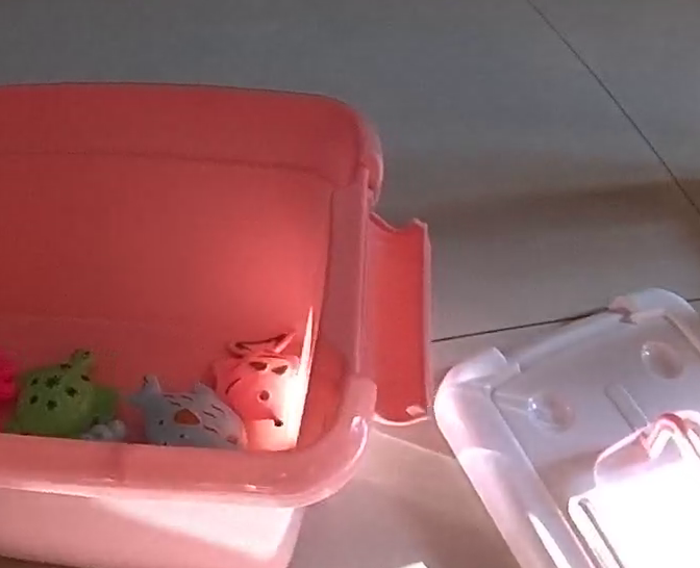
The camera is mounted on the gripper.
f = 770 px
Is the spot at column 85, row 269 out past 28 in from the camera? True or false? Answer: false
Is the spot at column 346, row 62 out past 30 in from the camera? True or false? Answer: false
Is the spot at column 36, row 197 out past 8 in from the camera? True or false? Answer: true
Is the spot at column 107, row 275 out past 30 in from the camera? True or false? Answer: false
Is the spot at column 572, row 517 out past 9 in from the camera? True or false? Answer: true
